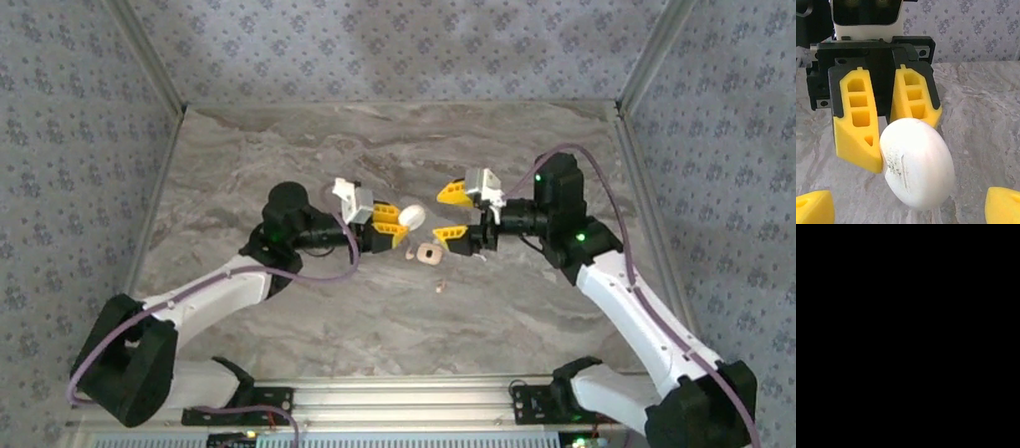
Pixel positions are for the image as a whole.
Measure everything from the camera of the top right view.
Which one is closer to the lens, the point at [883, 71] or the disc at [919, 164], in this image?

It looks like the disc at [919, 164] is nearer.

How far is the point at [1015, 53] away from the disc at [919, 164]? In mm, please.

869 millimetres or so.

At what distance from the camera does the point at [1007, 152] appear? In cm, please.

It's roughly 50.8 centimetres from the lens.

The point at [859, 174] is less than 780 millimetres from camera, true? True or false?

true

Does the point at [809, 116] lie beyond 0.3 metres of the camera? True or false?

true

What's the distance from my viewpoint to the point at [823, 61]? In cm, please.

I'd estimate 17.6 centimetres.

